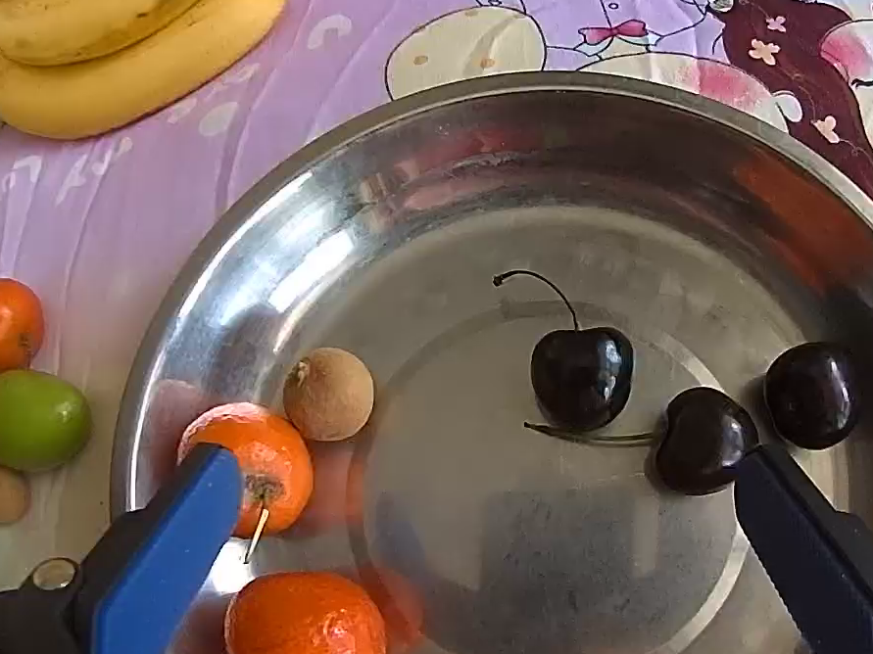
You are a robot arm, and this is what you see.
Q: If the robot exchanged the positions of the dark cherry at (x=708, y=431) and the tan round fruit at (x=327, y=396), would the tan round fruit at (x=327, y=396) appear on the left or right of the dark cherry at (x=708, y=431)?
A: Right
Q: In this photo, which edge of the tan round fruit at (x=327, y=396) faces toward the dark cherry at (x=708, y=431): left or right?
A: Right
